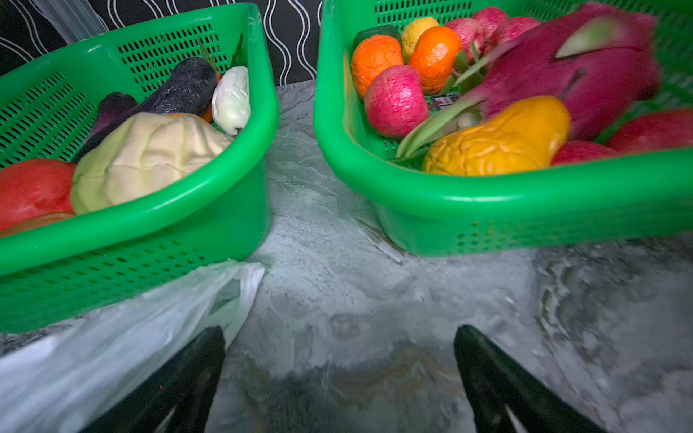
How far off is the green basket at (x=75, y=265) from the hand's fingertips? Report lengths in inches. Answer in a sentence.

Measured from the fingertips, the green basket at (x=75, y=265) is 5.4in away.

